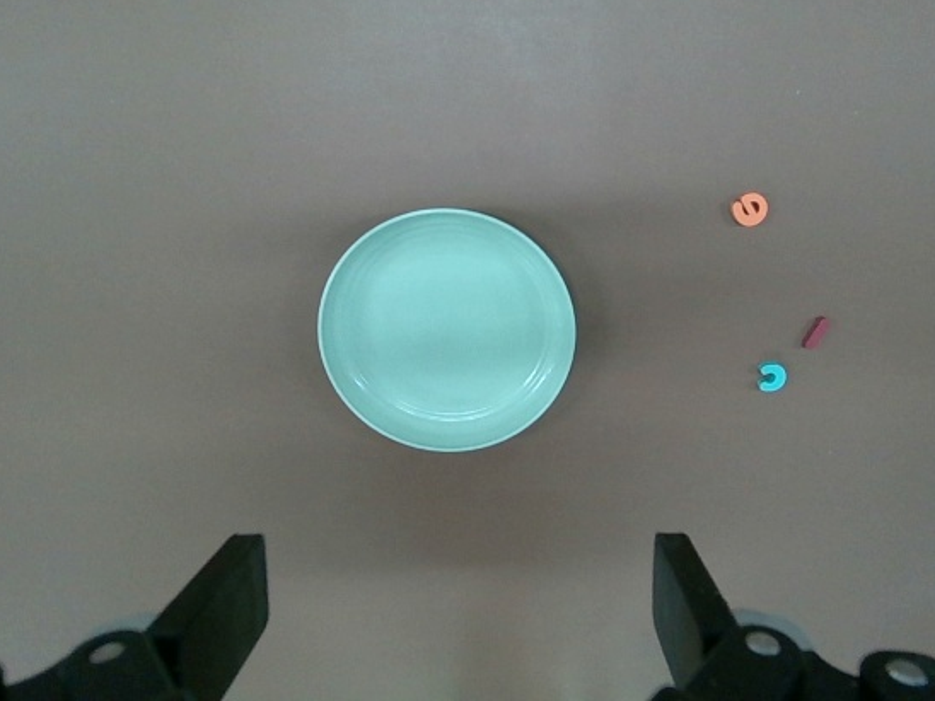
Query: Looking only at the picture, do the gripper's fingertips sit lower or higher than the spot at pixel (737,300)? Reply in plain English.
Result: In the picture, the gripper's fingertips appear lower than the spot at pixel (737,300).
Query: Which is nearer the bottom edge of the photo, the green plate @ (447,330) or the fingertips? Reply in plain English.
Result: The fingertips are nearer the bottom of the photo than the green plate @ (447,330).
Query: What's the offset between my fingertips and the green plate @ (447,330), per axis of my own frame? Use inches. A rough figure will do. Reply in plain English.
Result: Expressed in the hand's own frame, the displacement to the green plate is 1 inch left, 0 inches up and 14 inches forward.
